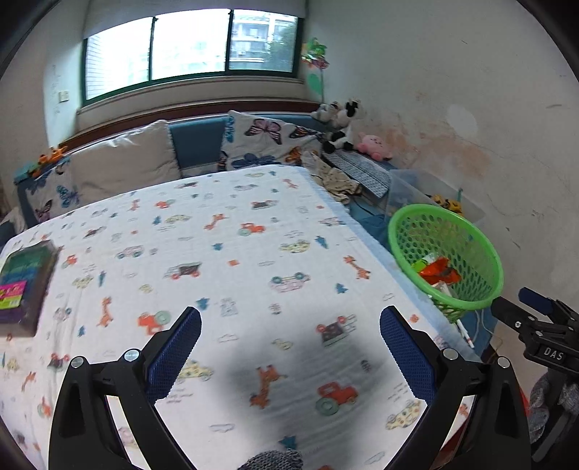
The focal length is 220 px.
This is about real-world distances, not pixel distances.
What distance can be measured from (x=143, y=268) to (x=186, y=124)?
1.04 m

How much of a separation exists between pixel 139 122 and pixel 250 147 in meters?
0.85

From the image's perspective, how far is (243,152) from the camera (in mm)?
1094

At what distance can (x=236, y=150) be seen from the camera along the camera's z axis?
42.76 inches

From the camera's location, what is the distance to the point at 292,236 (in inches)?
14.70

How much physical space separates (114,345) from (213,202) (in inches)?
13.02

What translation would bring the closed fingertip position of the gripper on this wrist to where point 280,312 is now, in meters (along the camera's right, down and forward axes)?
(-0.009, 0.046, 0.130)

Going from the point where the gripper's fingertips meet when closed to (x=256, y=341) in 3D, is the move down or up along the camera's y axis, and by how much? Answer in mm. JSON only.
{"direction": "down", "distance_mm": 70}

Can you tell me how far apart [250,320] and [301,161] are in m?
1.06

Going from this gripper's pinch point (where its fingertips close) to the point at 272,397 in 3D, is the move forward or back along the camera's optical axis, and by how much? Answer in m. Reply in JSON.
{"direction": "forward", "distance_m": 0.051}

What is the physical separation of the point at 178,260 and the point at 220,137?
102.1 cm

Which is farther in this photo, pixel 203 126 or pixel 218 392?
pixel 203 126

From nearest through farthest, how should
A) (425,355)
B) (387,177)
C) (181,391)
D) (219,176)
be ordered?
(425,355) → (181,391) → (219,176) → (387,177)

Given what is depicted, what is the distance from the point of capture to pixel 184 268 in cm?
29.7

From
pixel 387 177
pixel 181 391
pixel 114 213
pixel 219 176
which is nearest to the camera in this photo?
pixel 181 391

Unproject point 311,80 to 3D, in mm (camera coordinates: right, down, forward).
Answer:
(178, -1274, 1368)

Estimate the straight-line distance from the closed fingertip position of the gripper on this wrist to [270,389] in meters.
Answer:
0.12

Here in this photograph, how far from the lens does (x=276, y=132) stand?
112.7cm

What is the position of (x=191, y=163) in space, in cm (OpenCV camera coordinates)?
(-54.0, -45.9, 109.9)

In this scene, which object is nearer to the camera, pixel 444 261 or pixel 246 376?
pixel 246 376

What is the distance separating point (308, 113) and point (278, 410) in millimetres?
1665

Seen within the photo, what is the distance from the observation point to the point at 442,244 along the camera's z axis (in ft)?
1.50

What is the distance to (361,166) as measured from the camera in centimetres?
112.6

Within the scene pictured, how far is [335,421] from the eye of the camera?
0.535ft

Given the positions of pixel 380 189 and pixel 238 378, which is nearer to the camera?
pixel 238 378

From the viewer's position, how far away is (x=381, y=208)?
41.21 inches

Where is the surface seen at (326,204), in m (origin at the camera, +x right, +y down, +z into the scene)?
(0.080, -0.088, 0.463)
